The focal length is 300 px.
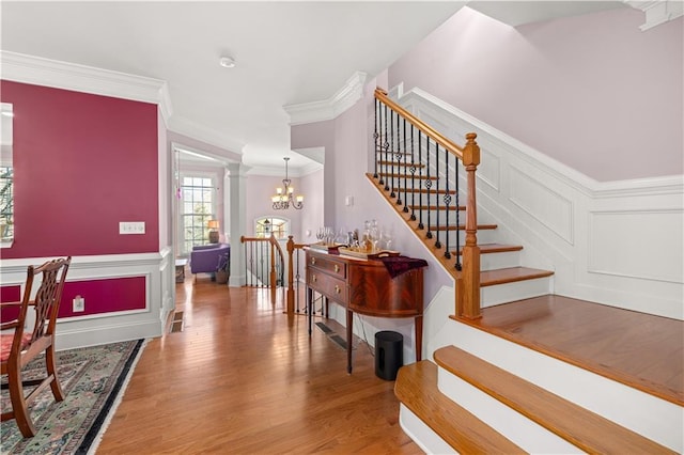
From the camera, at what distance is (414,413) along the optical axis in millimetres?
1768

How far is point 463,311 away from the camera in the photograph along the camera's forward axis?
2.04 metres

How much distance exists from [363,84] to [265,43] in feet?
3.61

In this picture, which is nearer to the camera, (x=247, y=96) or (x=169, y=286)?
(x=247, y=96)

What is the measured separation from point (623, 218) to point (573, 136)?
2.44 ft

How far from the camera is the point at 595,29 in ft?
7.69

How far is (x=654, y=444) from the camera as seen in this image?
113 cm

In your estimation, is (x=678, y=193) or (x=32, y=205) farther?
(x=32, y=205)

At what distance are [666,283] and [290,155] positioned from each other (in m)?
6.60

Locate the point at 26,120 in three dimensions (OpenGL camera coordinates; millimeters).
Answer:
(-2984, 1015, -2861)

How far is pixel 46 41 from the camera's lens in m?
2.54

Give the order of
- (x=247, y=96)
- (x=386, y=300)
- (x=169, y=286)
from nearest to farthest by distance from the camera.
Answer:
(x=386, y=300) < (x=247, y=96) < (x=169, y=286)

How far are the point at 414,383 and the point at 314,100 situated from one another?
3.32 metres

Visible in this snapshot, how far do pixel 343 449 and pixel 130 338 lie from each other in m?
2.76

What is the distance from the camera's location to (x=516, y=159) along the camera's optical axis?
2.85 m

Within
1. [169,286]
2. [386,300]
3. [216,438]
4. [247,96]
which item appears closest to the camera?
[216,438]

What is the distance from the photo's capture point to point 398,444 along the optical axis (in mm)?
1732

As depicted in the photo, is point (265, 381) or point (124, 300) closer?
point (265, 381)

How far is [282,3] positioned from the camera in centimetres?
210

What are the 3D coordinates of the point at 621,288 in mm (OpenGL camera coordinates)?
(2042, -449, -2213)

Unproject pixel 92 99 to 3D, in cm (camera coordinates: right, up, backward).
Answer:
(-256, 131, -310)

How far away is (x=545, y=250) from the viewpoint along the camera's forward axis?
2.63 metres

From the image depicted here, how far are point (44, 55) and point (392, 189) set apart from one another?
3.40 meters
